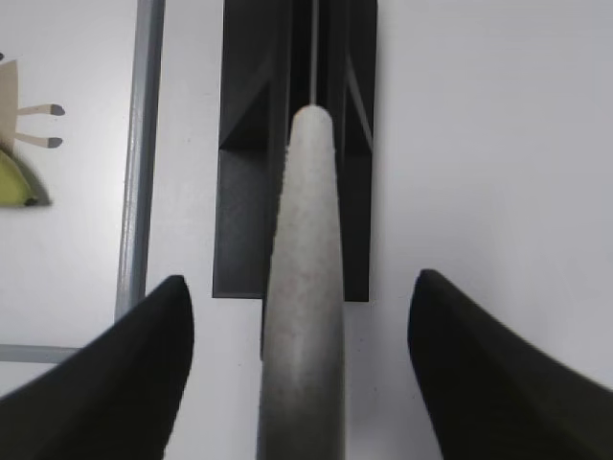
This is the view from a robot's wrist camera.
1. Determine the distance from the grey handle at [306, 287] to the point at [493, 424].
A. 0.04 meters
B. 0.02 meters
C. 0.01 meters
A. 0.04 meters
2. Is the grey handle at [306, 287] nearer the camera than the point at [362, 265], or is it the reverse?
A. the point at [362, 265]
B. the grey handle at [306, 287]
B. the grey handle at [306, 287]
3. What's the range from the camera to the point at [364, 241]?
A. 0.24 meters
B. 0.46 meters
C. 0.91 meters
A. 0.24 meters
